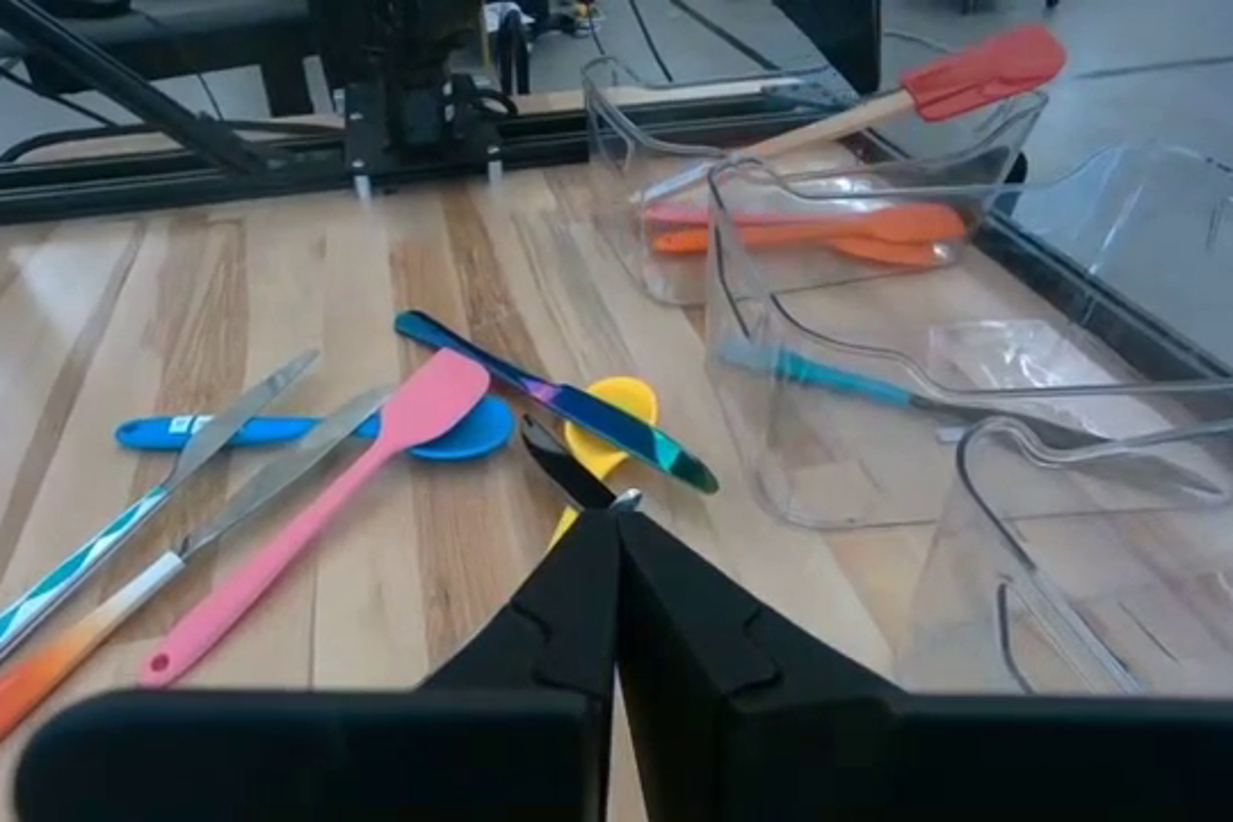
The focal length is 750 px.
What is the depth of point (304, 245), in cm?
53.3
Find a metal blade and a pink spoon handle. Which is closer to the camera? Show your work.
Metal blade: at (211, 437), depth ≈ 36.3 cm
Pink spoon handle: at (215, 615), depth ≈ 29.6 cm
Comparison: 29.6 < 36.3
Closer: pink spoon handle
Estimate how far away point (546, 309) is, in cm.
46.7
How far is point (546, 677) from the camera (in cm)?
6.1
